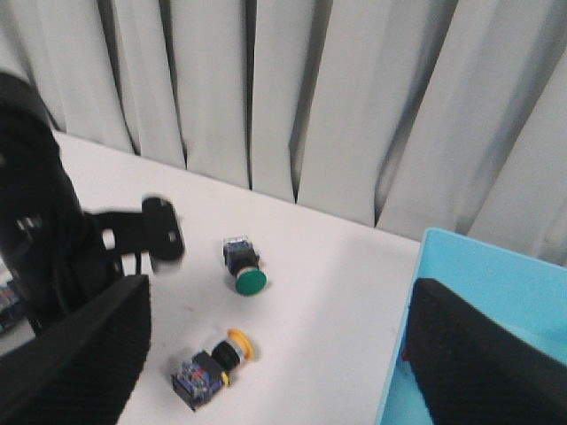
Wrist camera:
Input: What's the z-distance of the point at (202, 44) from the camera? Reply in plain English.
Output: From where the picture was taken, the point at (202, 44) is about 0.561 m away.
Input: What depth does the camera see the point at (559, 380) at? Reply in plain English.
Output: The depth of the point at (559, 380) is 0.070 m.
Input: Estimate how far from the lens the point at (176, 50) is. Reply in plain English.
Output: Seen from the camera, the point at (176, 50) lies at a depth of 0.608 m.
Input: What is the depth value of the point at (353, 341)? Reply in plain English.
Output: The distance between the lens and the point at (353, 341) is 0.493 m.
